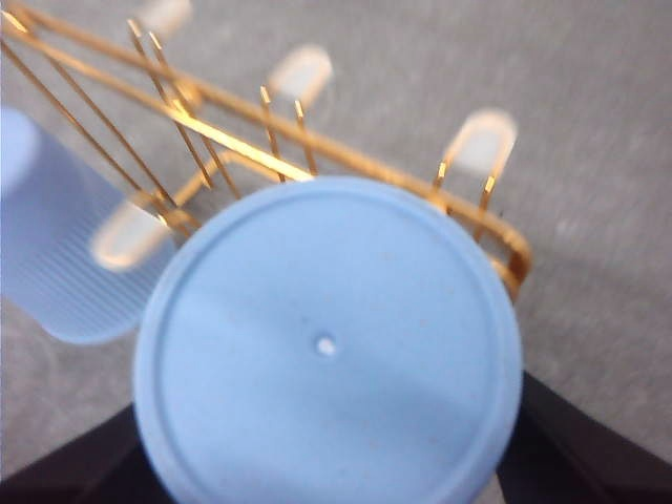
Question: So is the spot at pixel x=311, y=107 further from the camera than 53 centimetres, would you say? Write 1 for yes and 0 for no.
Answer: 0

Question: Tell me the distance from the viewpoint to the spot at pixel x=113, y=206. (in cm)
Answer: The camera is 22.2 centimetres from the spot at pixel x=113, y=206.

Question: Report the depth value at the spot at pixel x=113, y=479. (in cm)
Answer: Estimated at 6.8 centimetres.

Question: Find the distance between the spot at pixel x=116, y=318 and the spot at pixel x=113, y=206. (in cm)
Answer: Roughly 6.1 centimetres in a straight line.

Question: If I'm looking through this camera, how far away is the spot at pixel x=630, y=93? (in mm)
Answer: Roughly 341 millimetres from the viewpoint.

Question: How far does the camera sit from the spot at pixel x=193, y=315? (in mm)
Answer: Roughly 78 millimetres.

